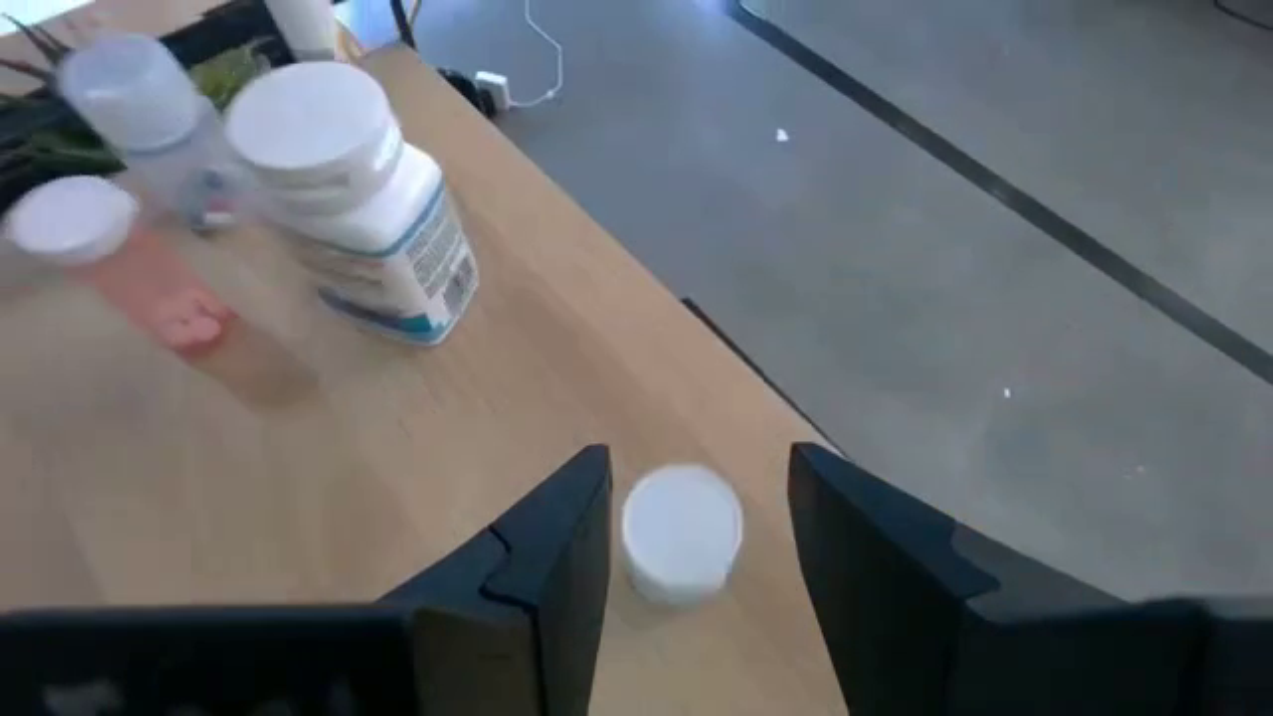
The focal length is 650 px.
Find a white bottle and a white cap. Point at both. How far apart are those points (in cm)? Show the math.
White bottle: at (355, 199), depth ≈ 16.6 cm
White cap: at (683, 510), depth ≈ 13.8 cm
Offset in the image plane ≈ 11.1 cm
Depth offset = 16.6 − 13.8 = 2.8 cm
Total distance = √(offset in the image plane² + depth offset²) = √(11.1² + 2.8²) = 11.4 cm
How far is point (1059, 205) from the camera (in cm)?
156.9
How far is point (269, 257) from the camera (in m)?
0.24
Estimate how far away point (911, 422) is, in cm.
129.4
